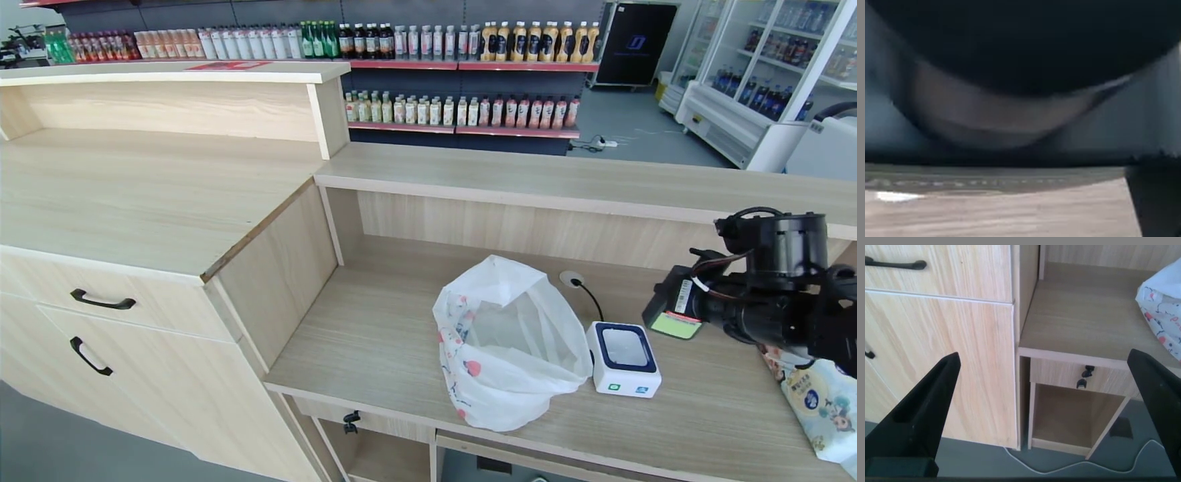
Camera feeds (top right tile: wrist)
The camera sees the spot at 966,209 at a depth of 12 inches.
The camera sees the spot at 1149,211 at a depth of 4 inches.
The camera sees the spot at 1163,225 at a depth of 4 inches.
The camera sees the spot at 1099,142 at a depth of 3 inches.
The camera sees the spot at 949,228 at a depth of 12 inches.
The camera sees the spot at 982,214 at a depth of 12 inches.
